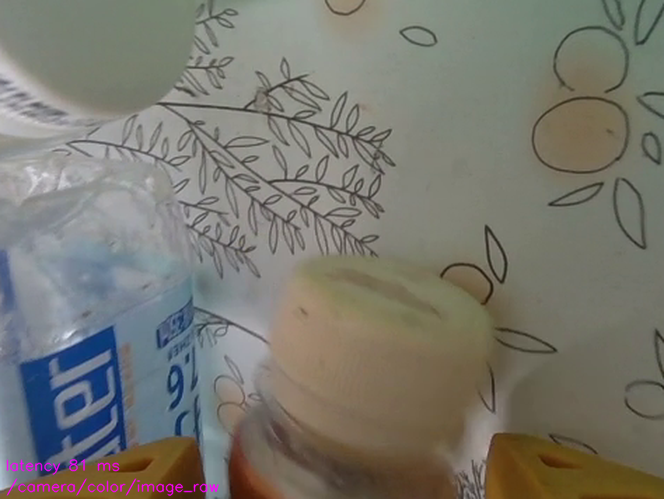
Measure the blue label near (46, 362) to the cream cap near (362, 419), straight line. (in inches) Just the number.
1.9
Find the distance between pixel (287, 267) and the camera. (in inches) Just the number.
4.3
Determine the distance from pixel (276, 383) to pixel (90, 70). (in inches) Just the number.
2.0
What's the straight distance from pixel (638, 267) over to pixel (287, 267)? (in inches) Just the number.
2.4
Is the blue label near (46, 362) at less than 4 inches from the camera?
Yes
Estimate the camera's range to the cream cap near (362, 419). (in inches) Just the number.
3.1
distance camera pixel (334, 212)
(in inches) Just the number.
3.9
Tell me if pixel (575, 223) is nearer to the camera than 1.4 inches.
No
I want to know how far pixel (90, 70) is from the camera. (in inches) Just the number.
2.7
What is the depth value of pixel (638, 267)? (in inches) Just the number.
3.1
